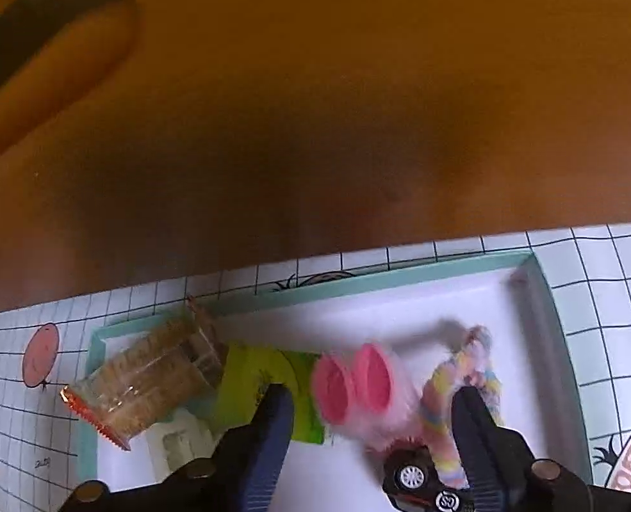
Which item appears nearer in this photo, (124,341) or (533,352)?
(533,352)

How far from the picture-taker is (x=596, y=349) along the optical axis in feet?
0.553

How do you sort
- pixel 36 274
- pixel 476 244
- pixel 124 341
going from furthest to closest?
pixel 124 341
pixel 476 244
pixel 36 274

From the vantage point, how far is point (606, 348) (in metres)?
0.167

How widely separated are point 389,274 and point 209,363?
11.1cm

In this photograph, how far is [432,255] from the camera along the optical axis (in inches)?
9.13

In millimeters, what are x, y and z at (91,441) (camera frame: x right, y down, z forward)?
(-164, 125, 225)

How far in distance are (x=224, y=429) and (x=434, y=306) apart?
5.32 inches

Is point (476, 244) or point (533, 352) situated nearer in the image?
point (533, 352)

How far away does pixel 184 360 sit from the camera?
0.666ft

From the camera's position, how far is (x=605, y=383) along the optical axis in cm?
15.8

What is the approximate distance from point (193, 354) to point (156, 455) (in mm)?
64

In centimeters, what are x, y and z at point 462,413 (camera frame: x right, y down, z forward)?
(3.9, 4.2, 9.4)

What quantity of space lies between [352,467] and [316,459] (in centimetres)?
2.0

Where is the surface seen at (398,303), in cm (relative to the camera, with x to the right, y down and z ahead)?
(4.7, 2.7, 22.1)

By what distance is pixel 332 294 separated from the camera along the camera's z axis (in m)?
0.219

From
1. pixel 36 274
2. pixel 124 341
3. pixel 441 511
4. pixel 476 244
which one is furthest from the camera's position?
pixel 124 341

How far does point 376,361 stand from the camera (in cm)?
10.4

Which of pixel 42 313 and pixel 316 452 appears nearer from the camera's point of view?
pixel 316 452

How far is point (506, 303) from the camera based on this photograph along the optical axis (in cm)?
20.0

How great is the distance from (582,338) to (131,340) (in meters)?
0.290

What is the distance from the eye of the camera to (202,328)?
208mm

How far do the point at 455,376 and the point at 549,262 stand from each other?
0.358ft
